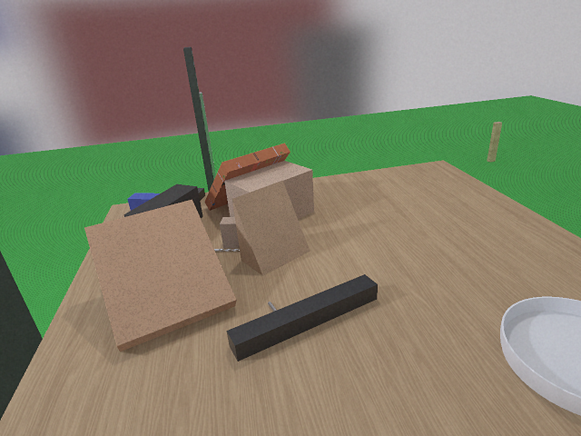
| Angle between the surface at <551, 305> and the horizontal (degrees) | 82 |
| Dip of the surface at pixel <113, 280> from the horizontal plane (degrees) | 32 |
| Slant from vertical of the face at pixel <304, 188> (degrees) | 0 |
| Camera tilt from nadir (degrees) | 63 |
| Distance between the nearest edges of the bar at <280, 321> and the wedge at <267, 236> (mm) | 103 |
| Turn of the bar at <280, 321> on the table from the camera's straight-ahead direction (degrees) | 63 |
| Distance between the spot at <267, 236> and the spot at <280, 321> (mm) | 162 |
